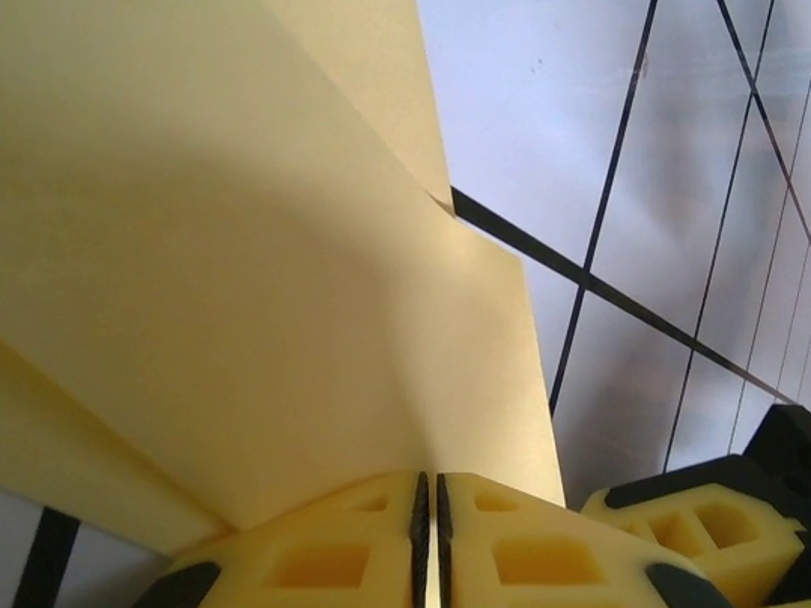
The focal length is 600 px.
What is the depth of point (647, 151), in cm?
15.5
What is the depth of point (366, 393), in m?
0.09
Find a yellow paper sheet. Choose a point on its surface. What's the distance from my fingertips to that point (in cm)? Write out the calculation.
Where the fingertips would meet: pixel (431, 498), depth ≈ 9.4 cm
Yellow paper sheet: pixel (187, 229), depth ≈ 6.3 cm
Ahead = object depth - fingertip depth = 6.3 - 9.4 = -3.1 cm
Right of the fingertips ≈ -2.6 cm
Down from the fingertips ≈ -4.0 cm
Distance = √(ahead² + right² + down²) = √((-3.1)² + (-2.6)² + (-4.0)²) = 5.7 cm
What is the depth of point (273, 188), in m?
0.07
